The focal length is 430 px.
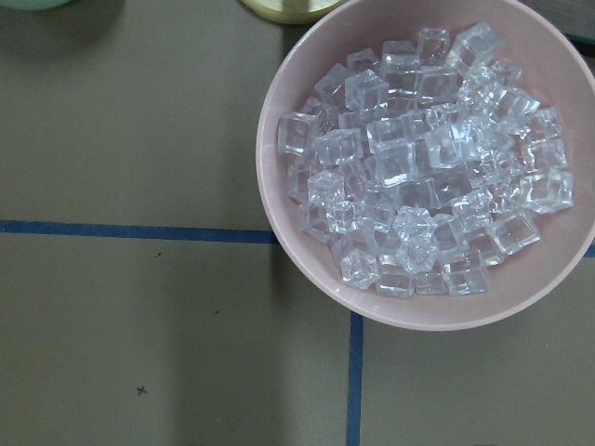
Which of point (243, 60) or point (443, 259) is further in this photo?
point (243, 60)

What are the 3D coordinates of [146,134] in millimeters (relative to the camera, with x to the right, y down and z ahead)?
(-124, -71, 350)

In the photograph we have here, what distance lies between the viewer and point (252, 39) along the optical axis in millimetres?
351

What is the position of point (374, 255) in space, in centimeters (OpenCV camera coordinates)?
(4.9, 2.2, 27.8)

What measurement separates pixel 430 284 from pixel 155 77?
0.269m

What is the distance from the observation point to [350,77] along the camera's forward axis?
28.5cm

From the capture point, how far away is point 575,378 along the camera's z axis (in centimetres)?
32.7

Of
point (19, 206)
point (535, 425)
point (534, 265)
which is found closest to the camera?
point (534, 265)

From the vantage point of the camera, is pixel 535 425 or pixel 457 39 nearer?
pixel 457 39

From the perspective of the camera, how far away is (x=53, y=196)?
351mm

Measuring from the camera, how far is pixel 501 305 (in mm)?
248

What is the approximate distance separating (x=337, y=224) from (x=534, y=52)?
161mm

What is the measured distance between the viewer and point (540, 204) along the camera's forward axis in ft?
0.903

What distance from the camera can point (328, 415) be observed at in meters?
0.332

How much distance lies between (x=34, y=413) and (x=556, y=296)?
1.380 ft

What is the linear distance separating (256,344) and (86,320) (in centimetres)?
13.7

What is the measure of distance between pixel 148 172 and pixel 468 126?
0.242 meters

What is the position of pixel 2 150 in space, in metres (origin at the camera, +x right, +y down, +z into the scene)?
(-0.245, -0.059, 0.355)

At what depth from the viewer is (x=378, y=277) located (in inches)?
10.76

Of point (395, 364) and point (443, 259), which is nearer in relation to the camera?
point (443, 259)

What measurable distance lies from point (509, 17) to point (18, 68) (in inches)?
14.77

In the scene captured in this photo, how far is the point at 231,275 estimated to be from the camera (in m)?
0.341

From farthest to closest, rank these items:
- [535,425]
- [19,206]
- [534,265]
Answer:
[19,206] > [535,425] > [534,265]
